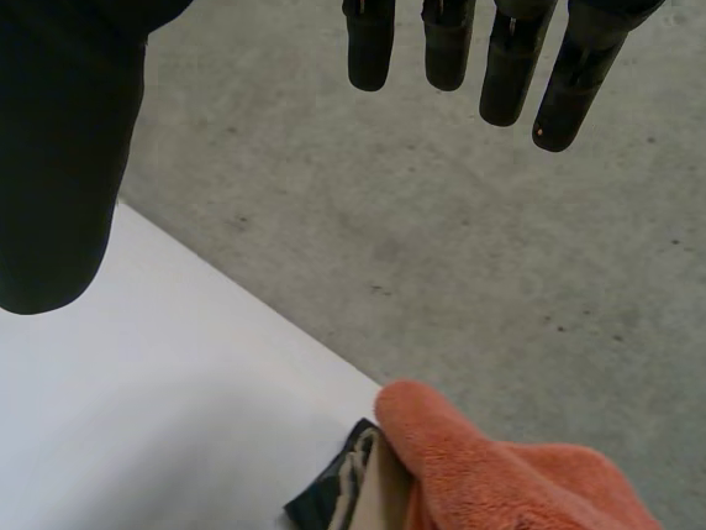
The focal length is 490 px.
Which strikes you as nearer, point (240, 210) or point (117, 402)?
point (117, 402)

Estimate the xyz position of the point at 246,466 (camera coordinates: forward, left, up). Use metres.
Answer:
(0.351, 0.077, -0.145)

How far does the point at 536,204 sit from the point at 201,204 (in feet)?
1.453

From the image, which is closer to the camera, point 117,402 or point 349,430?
point 117,402

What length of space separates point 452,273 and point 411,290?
5.9 centimetres

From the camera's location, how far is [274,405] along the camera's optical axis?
1.472 feet

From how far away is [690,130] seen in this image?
0.596 m

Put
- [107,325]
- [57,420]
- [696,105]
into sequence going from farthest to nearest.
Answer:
[696,105]
[107,325]
[57,420]

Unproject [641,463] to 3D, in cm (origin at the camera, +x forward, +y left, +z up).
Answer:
(66.8, -39.7, -27.4)

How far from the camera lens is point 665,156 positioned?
60.3cm

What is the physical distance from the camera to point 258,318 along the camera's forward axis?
0.612 meters

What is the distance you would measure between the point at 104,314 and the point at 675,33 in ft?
2.300

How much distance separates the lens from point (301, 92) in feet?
2.051

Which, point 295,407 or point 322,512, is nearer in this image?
point 322,512

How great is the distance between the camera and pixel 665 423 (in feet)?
2.153

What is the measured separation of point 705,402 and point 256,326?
600 mm

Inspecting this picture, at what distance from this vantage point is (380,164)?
2.074ft

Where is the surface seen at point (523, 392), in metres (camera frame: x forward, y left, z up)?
(0.666, -0.234, -0.174)

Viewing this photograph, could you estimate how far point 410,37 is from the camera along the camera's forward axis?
1.982ft

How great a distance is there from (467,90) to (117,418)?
52.5 centimetres

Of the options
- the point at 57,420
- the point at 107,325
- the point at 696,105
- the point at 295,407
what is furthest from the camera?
the point at 696,105

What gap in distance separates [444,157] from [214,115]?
308mm

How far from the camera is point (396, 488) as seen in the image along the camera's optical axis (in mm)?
260
